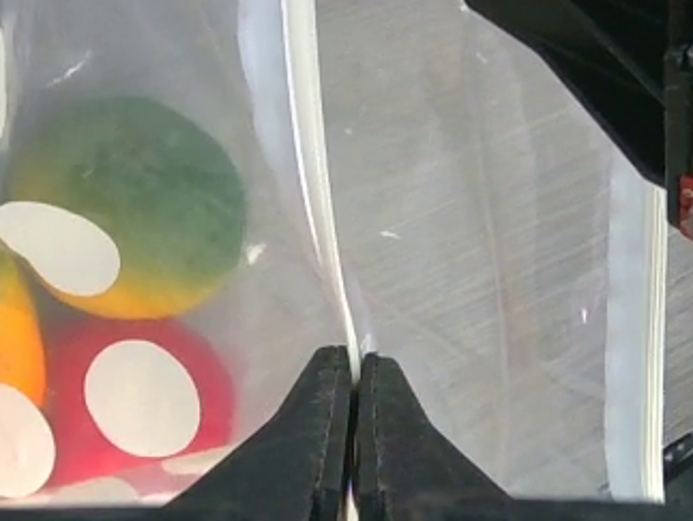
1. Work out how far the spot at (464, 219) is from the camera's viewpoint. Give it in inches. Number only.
15.8
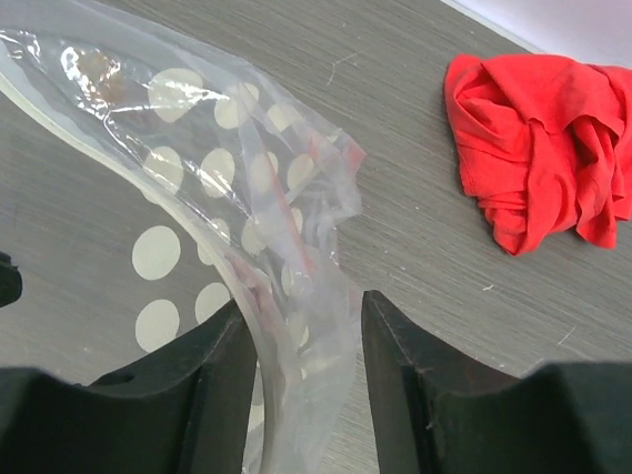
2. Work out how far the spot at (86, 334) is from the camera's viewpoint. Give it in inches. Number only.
12.8
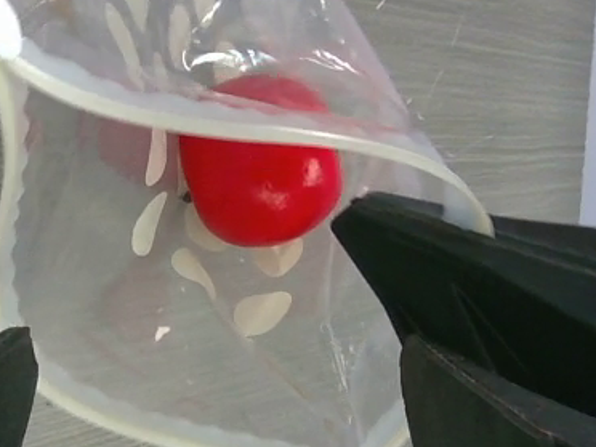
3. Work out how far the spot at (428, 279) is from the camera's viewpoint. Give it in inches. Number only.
6.5
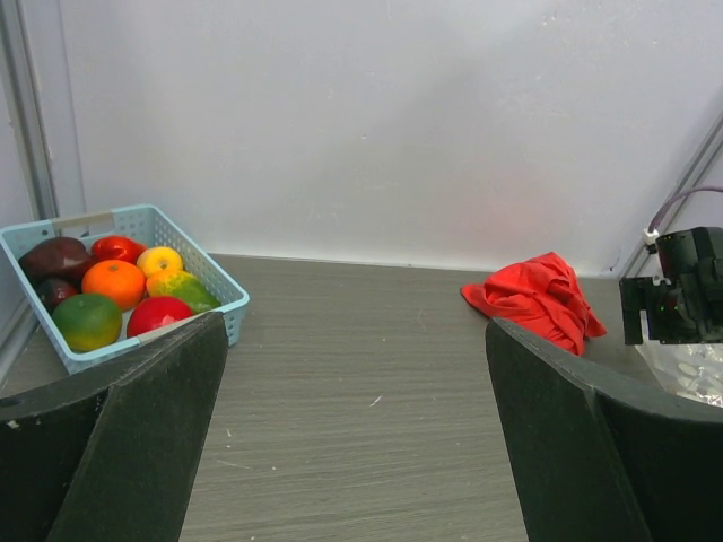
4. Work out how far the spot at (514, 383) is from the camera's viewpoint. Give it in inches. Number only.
4.8
